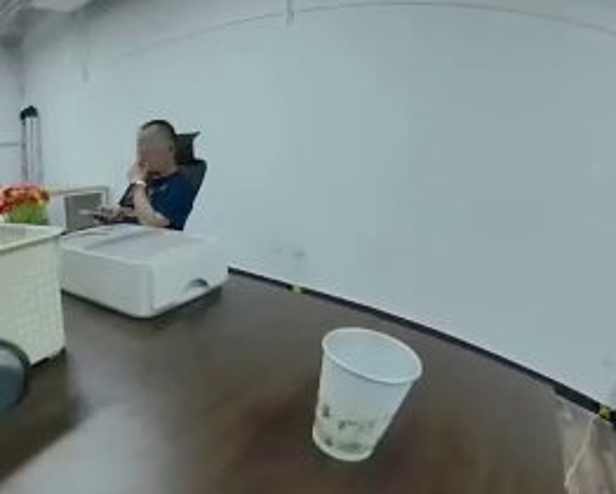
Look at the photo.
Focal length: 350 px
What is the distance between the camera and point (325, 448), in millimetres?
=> 257 millimetres.
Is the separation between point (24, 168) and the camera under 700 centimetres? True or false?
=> True.
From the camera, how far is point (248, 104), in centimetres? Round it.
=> 295 centimetres.
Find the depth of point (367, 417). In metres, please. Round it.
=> 0.24 metres.
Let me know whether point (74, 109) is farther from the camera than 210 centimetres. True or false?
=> True.
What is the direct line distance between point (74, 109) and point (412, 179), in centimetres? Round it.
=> 387 centimetres.
